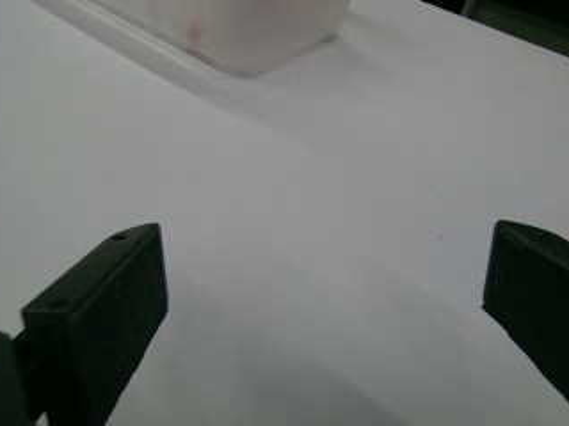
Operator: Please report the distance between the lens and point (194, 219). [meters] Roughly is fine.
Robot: 0.17 m.
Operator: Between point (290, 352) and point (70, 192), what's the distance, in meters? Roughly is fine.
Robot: 0.11 m.
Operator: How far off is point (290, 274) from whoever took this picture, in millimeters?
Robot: 155 mm.
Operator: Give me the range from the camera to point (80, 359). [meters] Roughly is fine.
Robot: 0.06 m.
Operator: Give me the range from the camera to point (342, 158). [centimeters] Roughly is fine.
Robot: 21 cm.
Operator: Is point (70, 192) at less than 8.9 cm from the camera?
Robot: No.
